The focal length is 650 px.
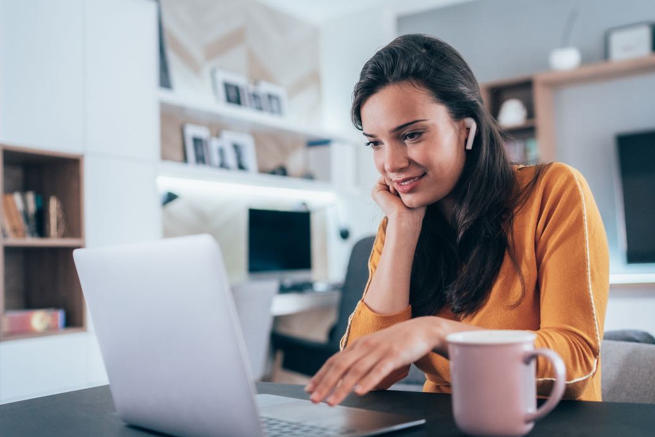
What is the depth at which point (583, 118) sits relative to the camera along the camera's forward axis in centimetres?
451

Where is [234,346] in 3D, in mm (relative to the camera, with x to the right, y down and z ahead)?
(-81, 111, 571)

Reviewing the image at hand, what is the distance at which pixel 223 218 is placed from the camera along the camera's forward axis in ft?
14.5

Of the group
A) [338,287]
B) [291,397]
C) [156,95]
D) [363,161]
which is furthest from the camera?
[363,161]

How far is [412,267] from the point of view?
1.25 meters

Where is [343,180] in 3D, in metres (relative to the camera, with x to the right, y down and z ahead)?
(0.13, -0.29, 4.96)

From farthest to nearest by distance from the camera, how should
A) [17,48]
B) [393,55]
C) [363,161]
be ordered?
[363,161]
[17,48]
[393,55]

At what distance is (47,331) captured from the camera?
283cm

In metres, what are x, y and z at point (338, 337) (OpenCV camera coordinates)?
(0.05, 0.59, 3.22)

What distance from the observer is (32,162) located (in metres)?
3.10

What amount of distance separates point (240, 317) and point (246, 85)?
201cm

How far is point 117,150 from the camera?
3.15m

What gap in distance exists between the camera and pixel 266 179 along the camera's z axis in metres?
4.28

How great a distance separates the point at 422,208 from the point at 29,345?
2.11 metres

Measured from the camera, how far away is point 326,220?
519 cm

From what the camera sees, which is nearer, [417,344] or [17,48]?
[417,344]

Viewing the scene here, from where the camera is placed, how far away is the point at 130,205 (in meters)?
3.19

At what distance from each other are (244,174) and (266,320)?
1.30 metres

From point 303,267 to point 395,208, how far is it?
329 centimetres

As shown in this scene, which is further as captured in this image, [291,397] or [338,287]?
[338,287]

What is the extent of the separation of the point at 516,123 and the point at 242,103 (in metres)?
1.90

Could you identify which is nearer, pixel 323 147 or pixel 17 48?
pixel 17 48

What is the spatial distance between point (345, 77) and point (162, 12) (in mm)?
1652
